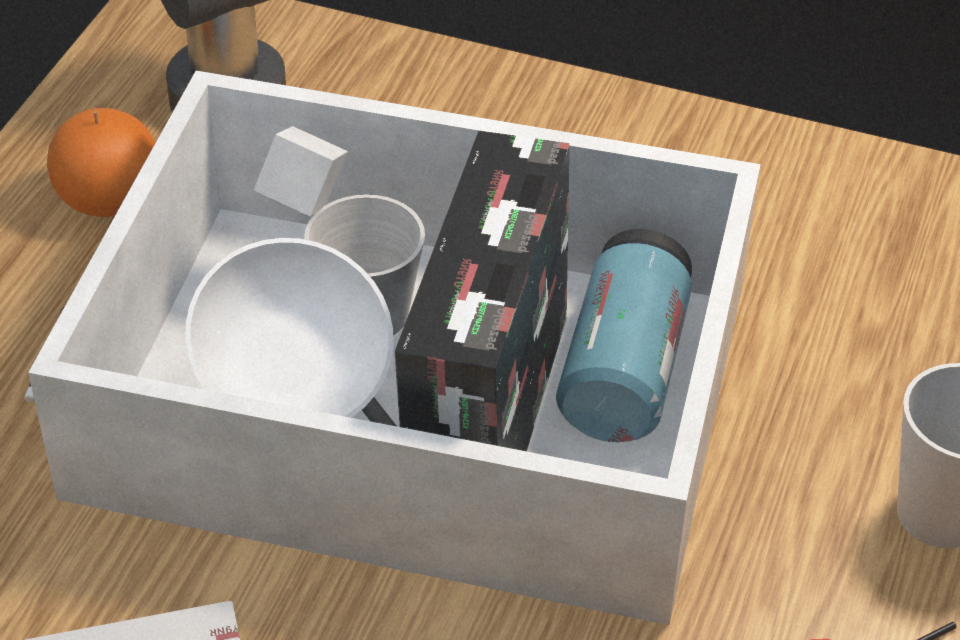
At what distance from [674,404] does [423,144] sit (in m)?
0.25

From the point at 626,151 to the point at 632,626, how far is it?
327 millimetres

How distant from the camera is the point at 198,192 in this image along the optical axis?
140.3cm

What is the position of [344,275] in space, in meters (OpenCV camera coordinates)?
(-0.087, -0.029, 1.275)

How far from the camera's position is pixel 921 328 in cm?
138.9

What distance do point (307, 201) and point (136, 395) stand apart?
0.21 metres

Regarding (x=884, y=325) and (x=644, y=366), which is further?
(x=884, y=325)

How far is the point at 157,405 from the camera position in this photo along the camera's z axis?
117.8 centimetres

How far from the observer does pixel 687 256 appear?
1.36 metres

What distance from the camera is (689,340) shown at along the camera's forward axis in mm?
1374

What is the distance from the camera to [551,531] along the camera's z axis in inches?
46.14

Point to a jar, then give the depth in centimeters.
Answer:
(626, 337), 127.9 centimeters

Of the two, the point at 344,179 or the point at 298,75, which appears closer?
the point at 344,179

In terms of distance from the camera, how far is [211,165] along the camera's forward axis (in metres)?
1.42

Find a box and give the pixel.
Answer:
(490, 297)

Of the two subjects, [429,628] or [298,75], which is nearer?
[429,628]

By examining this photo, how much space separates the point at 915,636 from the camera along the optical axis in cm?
120.5

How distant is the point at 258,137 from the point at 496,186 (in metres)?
0.24

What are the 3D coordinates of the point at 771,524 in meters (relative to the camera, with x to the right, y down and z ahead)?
(0.187, 0.131, 1.264)
